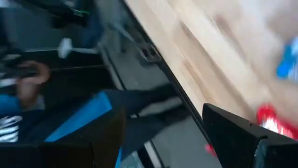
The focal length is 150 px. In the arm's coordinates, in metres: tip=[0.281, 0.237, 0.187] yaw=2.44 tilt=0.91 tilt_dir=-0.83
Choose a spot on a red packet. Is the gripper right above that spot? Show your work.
Red packet: at (273, 122)
Where the gripper would land: (261, 75)
Offset right in the image ≈ 0.026 m
Offset up in the image ≈ -0.067 m
Image right, in the arm's axes = (cos(yaw), sin(yaw)) = (cos(2.44), sin(2.44)) = (-0.764, 0.645)
Image up, in the arm's axes = (-sin(yaw), cos(yaw)) = (-0.645, -0.764)
Move = offset right × image right + offset up × image up = 0.026 × (-0.764, 0.645) + (-0.067) × (-0.645, -0.764) = (0.023, 0.068) m
New position = tip + move = (0.281, 0.237) + (0.023, 0.068) = (0.304, 0.305) m
Distance to move = √(0.023² + 0.068²) = 0.072 m
Lined up (within 0.02 m)? 0.072 ≥ 0.02, so no
